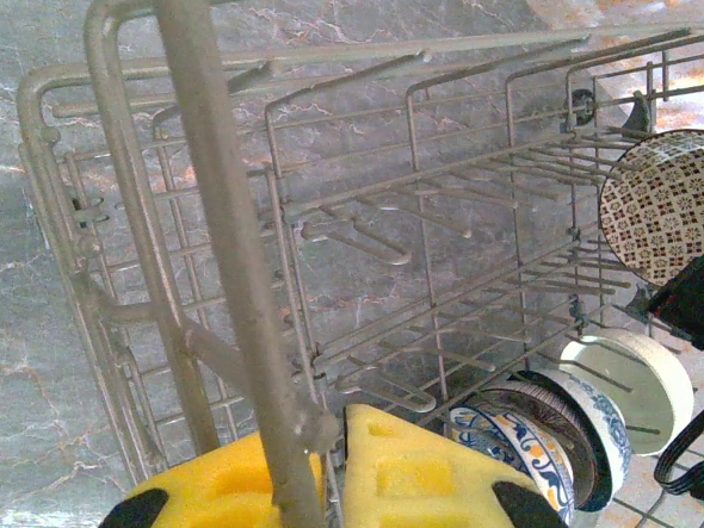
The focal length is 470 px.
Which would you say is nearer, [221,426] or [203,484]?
[203,484]

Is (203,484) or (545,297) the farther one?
(545,297)

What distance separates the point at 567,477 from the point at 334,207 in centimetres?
25.1

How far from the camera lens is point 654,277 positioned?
1.160 ft

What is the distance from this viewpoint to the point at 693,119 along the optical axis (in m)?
0.56

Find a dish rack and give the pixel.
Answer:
[218,209]

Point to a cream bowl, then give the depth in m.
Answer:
(635, 370), 0.424 m

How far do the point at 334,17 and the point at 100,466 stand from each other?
324mm

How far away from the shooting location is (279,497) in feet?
0.20

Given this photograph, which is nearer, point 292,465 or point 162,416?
point 292,465

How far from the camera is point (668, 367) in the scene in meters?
0.41

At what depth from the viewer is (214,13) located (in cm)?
27.5

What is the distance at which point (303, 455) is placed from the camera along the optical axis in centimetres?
6.1

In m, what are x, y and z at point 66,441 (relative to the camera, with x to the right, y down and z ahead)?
(-0.158, 0.098, 0.254)

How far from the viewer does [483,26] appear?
16.28 inches

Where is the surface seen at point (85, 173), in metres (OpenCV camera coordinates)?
(-0.143, -0.049, 0.245)

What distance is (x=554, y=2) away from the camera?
1.439ft

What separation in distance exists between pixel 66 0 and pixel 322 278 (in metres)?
0.22

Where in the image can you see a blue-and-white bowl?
[607, 418]

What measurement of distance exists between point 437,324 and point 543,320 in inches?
6.18
